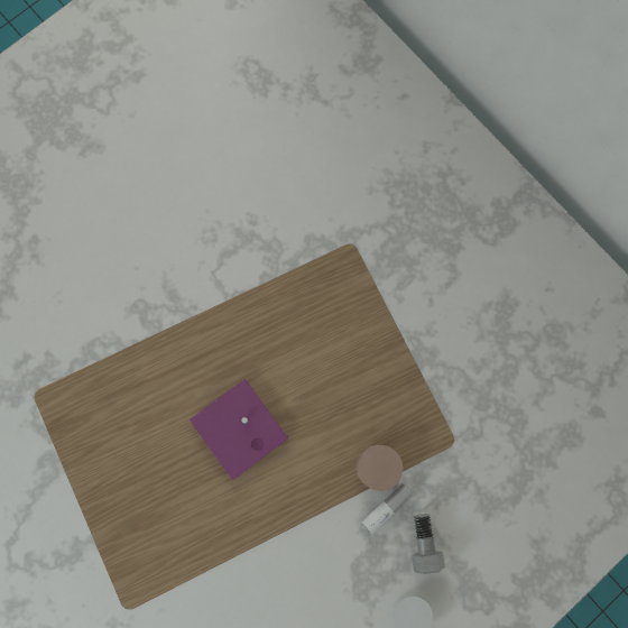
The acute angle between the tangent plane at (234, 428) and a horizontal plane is 0°.
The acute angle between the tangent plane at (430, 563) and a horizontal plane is 0°.
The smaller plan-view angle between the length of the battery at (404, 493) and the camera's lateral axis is 42°.
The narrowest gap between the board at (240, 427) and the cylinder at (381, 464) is 8.5 centimetres.
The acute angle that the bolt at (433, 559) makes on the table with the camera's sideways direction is 83°.
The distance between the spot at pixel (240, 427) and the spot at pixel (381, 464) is 16.9 centimetres.
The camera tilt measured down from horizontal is 80°.
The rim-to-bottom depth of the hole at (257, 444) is 0.4 centimetres.
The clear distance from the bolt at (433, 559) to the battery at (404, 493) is 1.7 centimetres.
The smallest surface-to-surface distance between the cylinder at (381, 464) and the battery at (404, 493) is 0.6 centimetres.
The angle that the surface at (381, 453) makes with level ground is 0°.
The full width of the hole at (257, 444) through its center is 1.5 centimetres.
